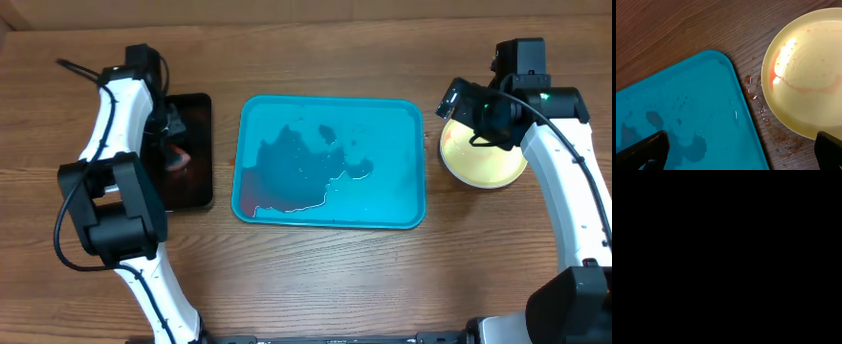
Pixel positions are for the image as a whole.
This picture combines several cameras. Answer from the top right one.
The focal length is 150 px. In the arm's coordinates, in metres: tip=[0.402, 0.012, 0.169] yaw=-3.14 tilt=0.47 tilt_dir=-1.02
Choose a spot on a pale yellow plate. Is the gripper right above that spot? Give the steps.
Pale yellow plate: at (832, 71)
Spot straight below the gripper: (766, 104)
Gap right in the image ≈ 0.096 m
Gap up in the image ≈ 0.052 m
Image right, in the arm's axes = (cos(yaw), sin(yaw)) = (cos(-3.14), sin(-3.14)) = (-1.000, -0.002)
Image up, in the arm's axes = (-sin(yaw), cos(yaw)) = (0.002, -1.000)
Move = gap right × image right + gap up × image up = 0.096 × (-1.000, -0.002) + 0.052 × (0.002, -1.000) = (-0.096, -0.052) m
Target = tip + move = (0.402, 0.012) + (-0.096, -0.052) = (0.306, -0.040) m
Length of the move = √((-0.096)² + (-0.052)²) = 0.109 m
Lined up (within 0.02 m)? 0.109 ≥ 0.02, so no
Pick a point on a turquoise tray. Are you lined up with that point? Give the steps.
Turquoise tray: at (663, 108)
Spot straight below the gripper: (766, 104)
Gap right in the image ≈ -0.220 m
Gap up in the image ≈ -0.026 m
Image right, in the arm's axes = (cos(yaw), sin(yaw)) = (cos(-3.14), sin(-3.14)) = (-1.000, -0.002)
Image up, in the arm's axes = (-sin(yaw), cos(yaw)) = (0.002, -1.000)
Move = gap right × image right + gap up × image up = -0.220 × (-1.000, -0.002) + (-0.026) × (0.002, -1.000) = (0.220, 0.026) m
Target = tip + move = (0.402, 0.012) + (0.220, 0.026) = (0.622, 0.038) m
Length of the move = √(0.220² + 0.026²) = 0.222 m
Lined up (within 0.02 m)? 0.222 ≥ 0.02, so no
